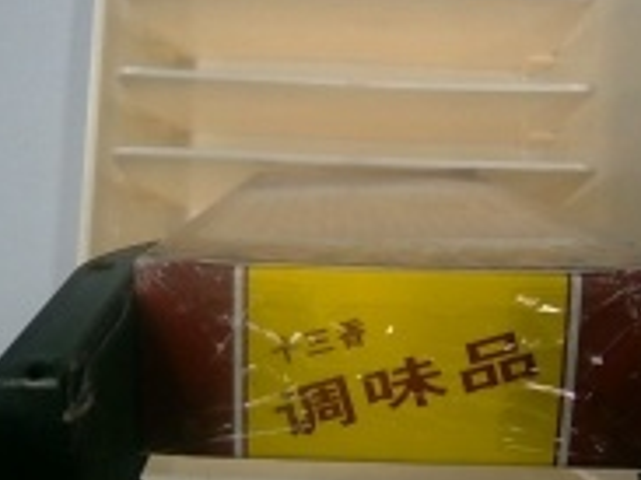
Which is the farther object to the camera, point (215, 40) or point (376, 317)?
point (215, 40)

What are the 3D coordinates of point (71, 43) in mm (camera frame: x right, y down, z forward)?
(-86, -68, 264)

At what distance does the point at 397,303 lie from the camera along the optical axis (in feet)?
0.244

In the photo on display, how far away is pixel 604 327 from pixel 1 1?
9.90 inches

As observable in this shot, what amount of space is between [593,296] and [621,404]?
0.042ft

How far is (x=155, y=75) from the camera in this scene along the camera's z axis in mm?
193

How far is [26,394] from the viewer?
0.065 metres

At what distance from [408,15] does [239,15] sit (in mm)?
45

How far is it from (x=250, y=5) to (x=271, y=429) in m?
0.150

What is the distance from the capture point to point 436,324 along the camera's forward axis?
7.4cm

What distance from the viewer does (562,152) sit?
7.93 inches

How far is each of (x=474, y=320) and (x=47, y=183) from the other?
21.4cm

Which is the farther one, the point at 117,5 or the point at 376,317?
the point at 117,5

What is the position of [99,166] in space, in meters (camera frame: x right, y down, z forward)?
(-0.059, -0.020, 0.206)

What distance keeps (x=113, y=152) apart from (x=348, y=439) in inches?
5.44

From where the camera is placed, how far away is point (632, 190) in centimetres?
18.2

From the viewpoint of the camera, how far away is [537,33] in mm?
206

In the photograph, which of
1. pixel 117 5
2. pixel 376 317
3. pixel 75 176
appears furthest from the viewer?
pixel 75 176

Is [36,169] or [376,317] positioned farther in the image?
[36,169]

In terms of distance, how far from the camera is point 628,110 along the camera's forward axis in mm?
184

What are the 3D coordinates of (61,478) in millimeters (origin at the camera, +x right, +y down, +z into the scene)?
(-23, 22, 68)

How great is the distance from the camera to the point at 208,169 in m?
0.196

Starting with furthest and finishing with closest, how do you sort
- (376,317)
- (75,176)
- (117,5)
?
(75,176)
(117,5)
(376,317)
